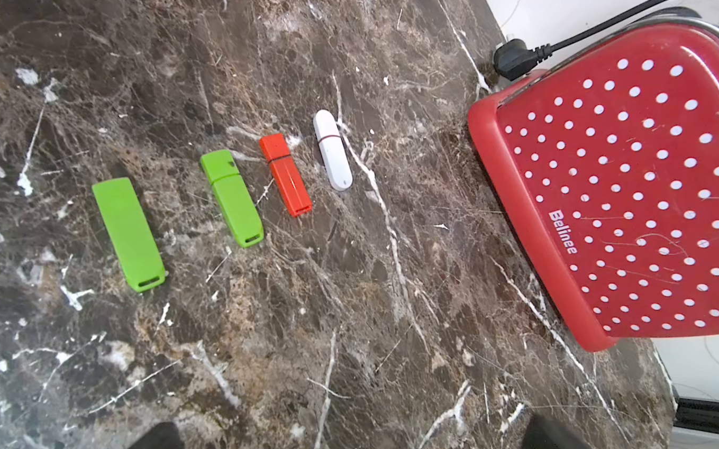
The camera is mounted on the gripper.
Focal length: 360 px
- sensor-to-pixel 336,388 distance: 23.8 cm
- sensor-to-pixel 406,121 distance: 33.6 cm
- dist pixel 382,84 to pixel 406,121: 3.8 cm
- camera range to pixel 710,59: 23.8 cm
